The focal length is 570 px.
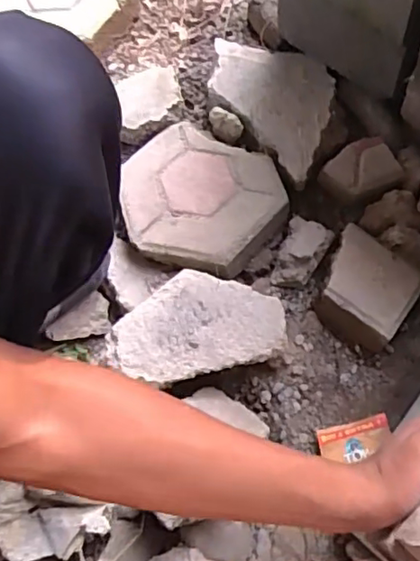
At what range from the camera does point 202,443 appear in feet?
1.313

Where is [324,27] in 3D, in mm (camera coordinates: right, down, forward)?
(153, -338, 718)

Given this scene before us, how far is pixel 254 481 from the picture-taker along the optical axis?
1.348 feet

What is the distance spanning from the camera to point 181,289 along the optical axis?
65.0cm

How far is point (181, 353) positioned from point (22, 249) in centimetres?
33.4

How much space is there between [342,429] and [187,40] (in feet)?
1.960

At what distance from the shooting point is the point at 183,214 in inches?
27.73

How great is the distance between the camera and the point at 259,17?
819 millimetres

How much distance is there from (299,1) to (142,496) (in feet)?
2.049

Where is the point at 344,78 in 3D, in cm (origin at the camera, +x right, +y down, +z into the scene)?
(18.8, -28.1, 75.2)

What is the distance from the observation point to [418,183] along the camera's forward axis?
719mm

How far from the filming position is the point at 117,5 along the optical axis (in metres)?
0.810

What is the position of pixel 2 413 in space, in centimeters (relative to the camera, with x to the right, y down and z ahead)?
(-11.3, 7.1, 33.8)

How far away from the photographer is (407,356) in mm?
671

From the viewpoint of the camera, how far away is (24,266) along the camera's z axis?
0.338m

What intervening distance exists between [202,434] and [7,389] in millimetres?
133
